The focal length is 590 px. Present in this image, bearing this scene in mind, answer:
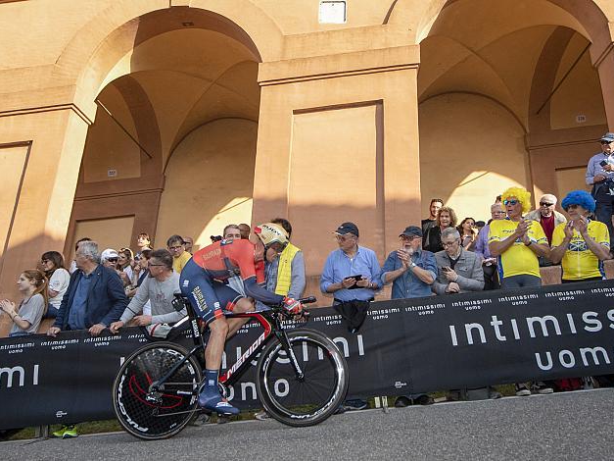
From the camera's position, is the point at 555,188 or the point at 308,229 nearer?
the point at 308,229

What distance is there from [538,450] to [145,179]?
13.4m

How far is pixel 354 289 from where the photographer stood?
5.85 m

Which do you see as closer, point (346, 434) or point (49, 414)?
point (346, 434)

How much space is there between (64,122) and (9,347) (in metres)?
5.27

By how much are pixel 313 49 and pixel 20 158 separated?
17.5 feet

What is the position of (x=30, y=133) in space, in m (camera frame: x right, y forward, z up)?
(-4.76, 10.23, 1.66)

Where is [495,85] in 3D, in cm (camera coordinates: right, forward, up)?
(435, 1371, 332)

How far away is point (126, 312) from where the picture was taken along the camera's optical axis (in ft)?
19.2

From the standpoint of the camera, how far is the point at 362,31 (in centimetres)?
986

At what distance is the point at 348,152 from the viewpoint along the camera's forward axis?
9190mm

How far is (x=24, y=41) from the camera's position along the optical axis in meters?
11.0

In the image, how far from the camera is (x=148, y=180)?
1509cm

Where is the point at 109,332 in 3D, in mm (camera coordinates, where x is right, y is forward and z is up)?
(-1973, 5922, -1021)

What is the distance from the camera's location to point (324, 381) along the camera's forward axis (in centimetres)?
427

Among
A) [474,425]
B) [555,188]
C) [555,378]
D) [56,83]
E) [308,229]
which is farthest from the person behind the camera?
[555,188]

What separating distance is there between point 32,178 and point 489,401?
8.14 metres

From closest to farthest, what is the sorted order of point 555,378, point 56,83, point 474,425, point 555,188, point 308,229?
point 474,425 → point 555,378 → point 308,229 → point 56,83 → point 555,188

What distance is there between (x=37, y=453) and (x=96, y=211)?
11.4 meters

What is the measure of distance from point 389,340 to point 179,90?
10506 millimetres

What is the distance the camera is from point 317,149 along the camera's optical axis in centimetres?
931

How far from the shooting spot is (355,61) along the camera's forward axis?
9613 mm

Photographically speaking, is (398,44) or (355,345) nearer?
(355,345)
